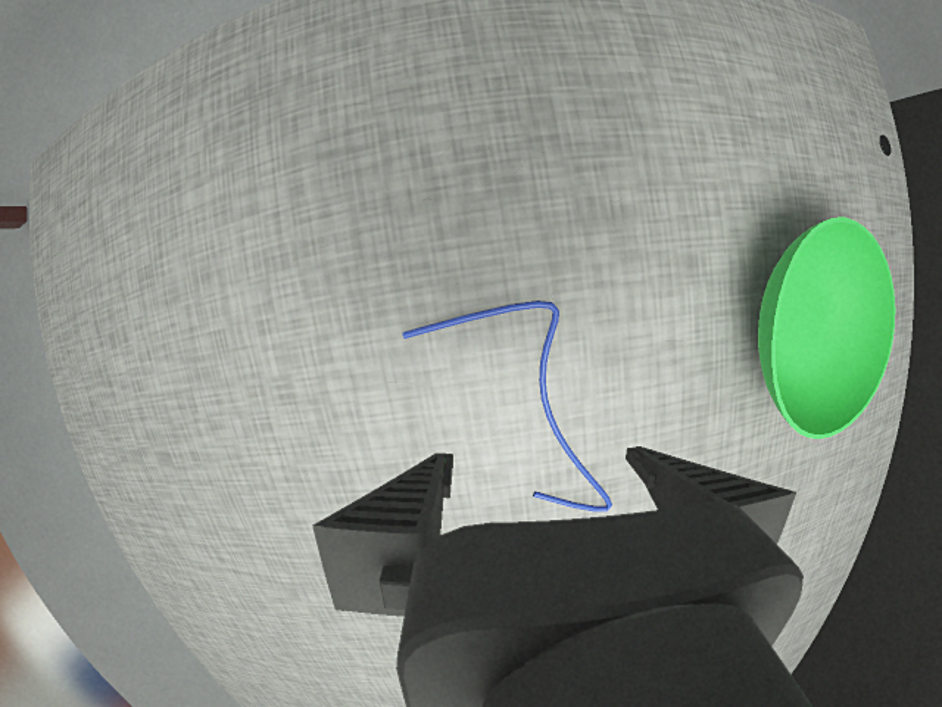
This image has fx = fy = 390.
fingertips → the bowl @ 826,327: 26.2 cm.
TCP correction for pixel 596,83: Right 4.9 cm and up 18.4 cm.
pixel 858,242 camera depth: 16.7 cm.
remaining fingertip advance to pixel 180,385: 10.0 cm.
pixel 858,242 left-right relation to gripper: Right.
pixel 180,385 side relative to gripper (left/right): Left.
